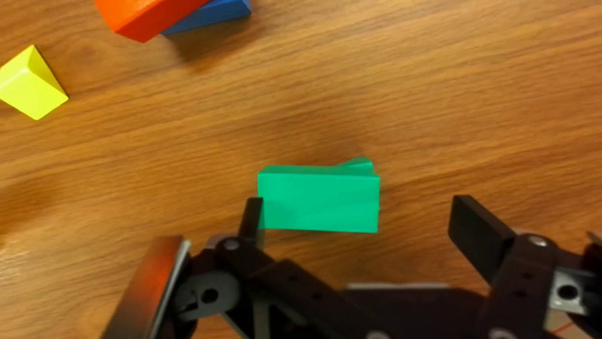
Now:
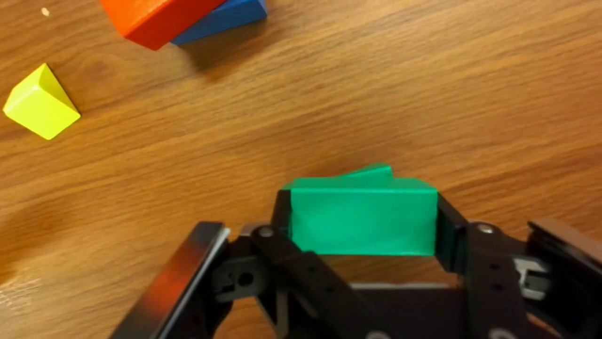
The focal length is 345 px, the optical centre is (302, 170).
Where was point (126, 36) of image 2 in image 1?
[116, 31]
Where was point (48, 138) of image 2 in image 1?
[36, 118]
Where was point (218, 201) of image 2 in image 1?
[200, 184]
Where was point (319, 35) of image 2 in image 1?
[299, 35]
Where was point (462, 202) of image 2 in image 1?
[420, 194]
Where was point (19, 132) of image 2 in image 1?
[7, 111]
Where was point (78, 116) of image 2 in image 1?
[66, 98]
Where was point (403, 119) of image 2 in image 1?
[372, 118]
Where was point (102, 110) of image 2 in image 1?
[90, 94]
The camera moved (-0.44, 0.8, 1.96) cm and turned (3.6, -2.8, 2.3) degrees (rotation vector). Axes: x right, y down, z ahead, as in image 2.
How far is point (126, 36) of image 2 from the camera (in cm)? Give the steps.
Match in image 1: (116, 31)
Lens distortion: small
Without the rotation = (116, 31) rotated by (-3.6, 2.8, -2.3) degrees = (136, 65)
Shift in y = 65 - 36 = 29 px
Pixels from centre = 65 - 170 = -105 px
Depth = (focal length · move down - pixels from centre · move ahead) / shift = (345 · 0.8 - (-105) · 1.96) / 29 = (276 - (-205.8)) / 29 = 481.8 / 29 = 16.6 cm
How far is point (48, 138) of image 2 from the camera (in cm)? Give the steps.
Match in image 1: (36, 118)
Lens distortion: small
Without the rotation = (36, 118) rotated by (-3.6, 2.8, -2.3) degrees = (62, 151)
Shift in x = 62 - 48 = 14 px
Pixels from centre = 62 - 302 = -240 px
Depth = (focal length · move right - pixels from centre · move ahead) / shift = (345 · (-0.44) - (-240) · 1.96) / 14 = (-151.8 - (-470.4)) / 14 = 318.6 / 14 = 22.8 cm
